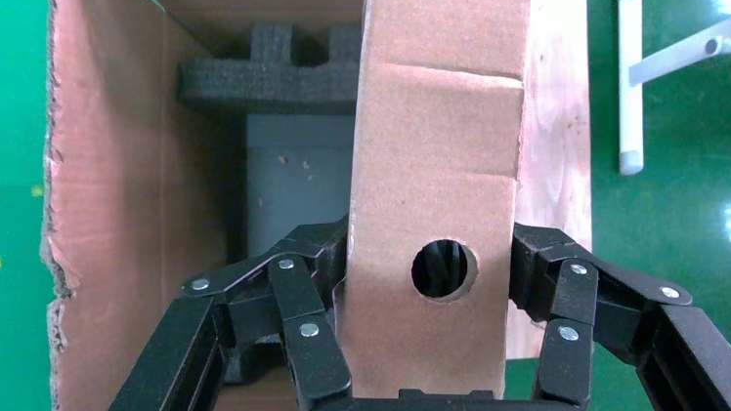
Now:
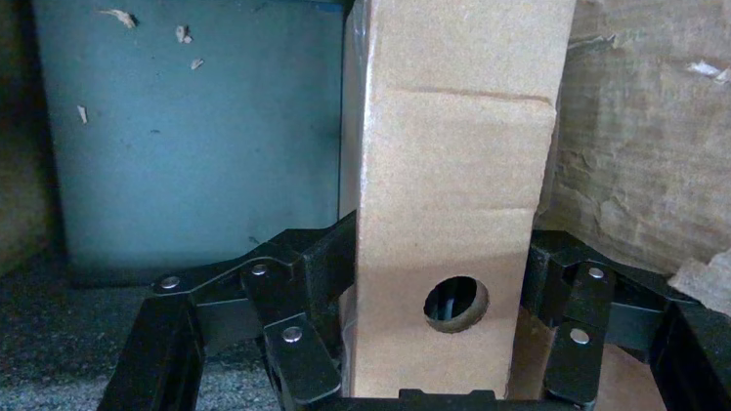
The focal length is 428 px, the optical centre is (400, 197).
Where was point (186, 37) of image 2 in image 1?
[307, 166]
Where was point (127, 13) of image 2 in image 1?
[283, 157]
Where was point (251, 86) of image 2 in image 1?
[334, 186]
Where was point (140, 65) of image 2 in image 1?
[286, 179]
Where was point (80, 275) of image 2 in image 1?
hidden
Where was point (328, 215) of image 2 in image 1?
hidden
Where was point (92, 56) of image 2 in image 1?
[267, 176]
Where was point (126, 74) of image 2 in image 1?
[280, 183]
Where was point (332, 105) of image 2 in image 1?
hidden
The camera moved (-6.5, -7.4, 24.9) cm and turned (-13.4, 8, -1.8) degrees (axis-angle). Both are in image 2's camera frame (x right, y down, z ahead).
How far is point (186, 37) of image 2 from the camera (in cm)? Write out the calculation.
In image 1: (307, 166)
Lens distortion: small
Without the rotation = (307, 166) rotated by (13.4, -8, 1.8) degrees = (238, 54)
Shift in x = 238 - 186 = 52 px
Pixels from centre = 238 - 400 = -162 px
Depth = (focal length * move right - pixels from centre * move ahead) / shift = (428 * (-6.5) - (-162) * 24.9) / 52 = (-2782 - (-4033.8)) / 52 = 1251.8 / 52 = 24.1 cm
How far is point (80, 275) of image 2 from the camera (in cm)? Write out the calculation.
In image 1: hidden, so can't triangulate
Depth: about 25.6 cm
